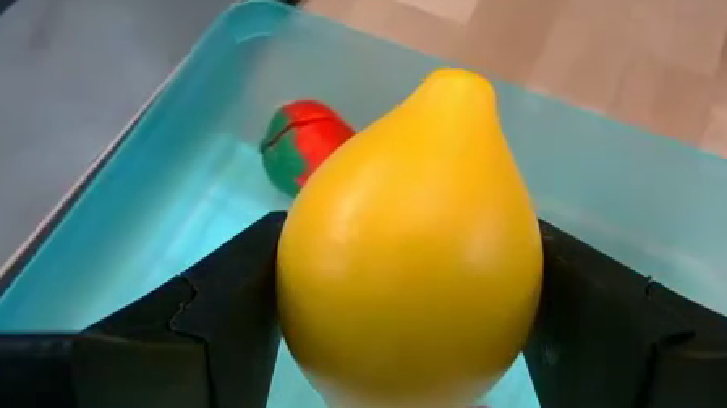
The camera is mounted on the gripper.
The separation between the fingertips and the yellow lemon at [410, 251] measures 3.6 cm.
